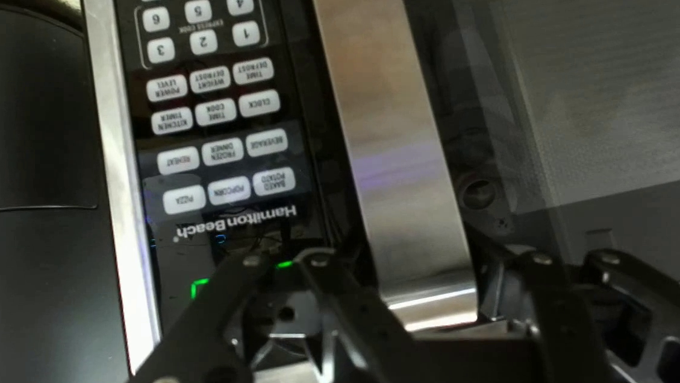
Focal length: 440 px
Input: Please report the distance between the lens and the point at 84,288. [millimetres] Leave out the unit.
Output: 285
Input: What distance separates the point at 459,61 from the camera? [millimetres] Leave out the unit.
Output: 191
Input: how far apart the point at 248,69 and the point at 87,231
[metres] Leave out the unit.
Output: 0.187
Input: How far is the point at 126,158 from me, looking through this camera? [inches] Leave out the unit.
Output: 7.3
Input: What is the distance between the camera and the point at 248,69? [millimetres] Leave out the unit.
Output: 190
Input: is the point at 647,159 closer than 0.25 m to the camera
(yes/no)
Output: yes
